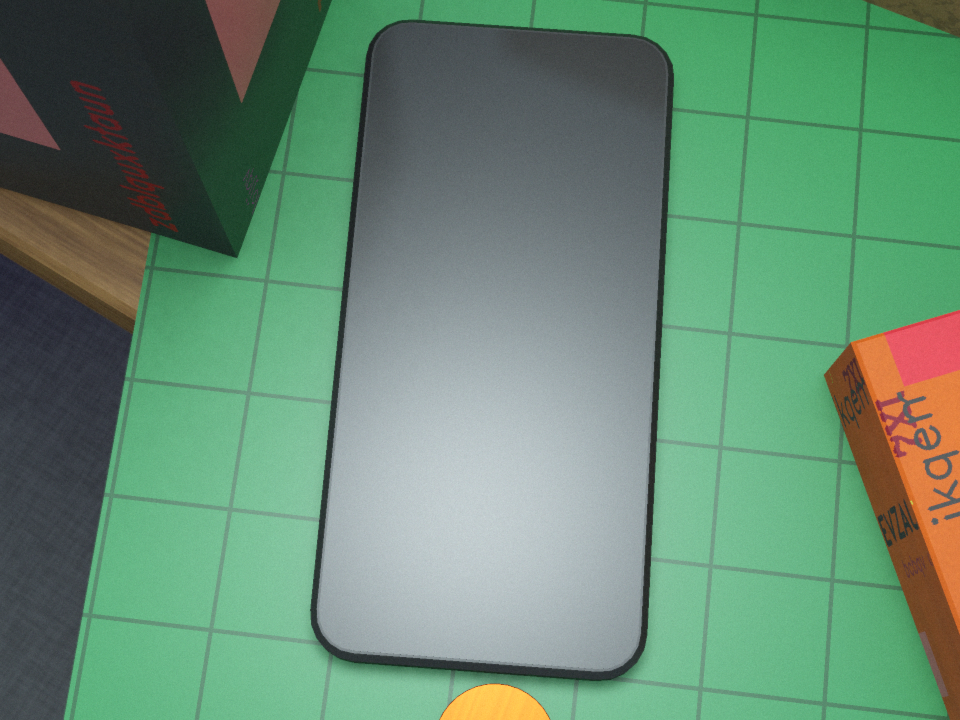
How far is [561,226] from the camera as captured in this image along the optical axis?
356 mm

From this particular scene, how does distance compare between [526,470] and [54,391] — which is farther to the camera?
[54,391]

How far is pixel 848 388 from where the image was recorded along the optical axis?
340mm

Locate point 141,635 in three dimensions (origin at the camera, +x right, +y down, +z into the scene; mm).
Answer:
(-71, 58, 342)

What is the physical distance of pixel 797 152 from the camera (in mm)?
369

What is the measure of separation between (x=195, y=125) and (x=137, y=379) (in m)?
0.076

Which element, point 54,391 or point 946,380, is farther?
point 54,391

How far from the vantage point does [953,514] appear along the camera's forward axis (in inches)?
12.58

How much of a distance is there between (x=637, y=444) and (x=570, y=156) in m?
0.066

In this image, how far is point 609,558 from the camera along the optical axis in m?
0.338

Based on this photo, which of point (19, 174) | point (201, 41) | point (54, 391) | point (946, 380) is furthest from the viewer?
point (54, 391)

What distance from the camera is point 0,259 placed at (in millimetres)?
1108

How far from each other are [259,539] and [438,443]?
44mm

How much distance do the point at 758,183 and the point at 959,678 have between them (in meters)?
0.117

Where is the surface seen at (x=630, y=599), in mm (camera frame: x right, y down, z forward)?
(31, 49, 336)

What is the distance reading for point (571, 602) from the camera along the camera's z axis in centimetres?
33.5

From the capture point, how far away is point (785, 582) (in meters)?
0.345
